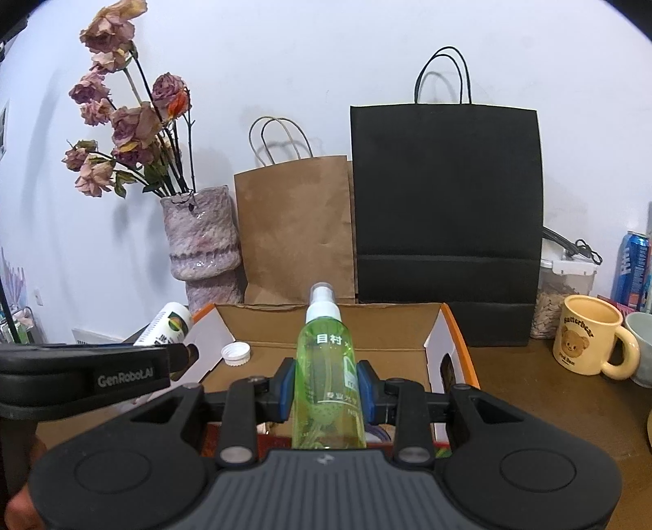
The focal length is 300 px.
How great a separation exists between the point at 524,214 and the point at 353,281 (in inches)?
10.59

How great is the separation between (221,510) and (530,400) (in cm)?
35.0

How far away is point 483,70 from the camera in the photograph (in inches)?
13.53

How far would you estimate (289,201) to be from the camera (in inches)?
18.04

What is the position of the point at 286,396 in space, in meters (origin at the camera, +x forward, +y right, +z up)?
(0.100, -0.014, -0.035)

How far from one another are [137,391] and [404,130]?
383 mm

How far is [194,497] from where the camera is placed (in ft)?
0.13

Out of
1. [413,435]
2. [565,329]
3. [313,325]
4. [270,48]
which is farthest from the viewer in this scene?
[270,48]

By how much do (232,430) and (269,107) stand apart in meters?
0.55

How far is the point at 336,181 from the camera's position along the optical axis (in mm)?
433

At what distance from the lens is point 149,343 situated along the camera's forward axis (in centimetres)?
17.6

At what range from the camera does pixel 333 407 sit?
0.360 feet

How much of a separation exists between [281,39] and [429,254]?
0.47 meters

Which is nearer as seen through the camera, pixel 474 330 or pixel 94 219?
pixel 474 330

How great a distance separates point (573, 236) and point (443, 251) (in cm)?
29.5

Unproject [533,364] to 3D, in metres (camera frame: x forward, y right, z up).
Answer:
(0.331, 0.277, -0.093)

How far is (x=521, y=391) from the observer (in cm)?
29.1

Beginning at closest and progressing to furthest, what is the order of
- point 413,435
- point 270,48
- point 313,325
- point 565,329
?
point 413,435 < point 313,325 < point 565,329 < point 270,48

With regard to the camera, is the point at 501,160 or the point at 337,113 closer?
the point at 501,160

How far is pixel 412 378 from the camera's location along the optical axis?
346mm

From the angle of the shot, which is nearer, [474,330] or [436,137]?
[436,137]

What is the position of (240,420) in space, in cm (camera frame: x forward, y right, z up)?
(7.0, -2.2, -3.2)

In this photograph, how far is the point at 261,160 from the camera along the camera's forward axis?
504 mm
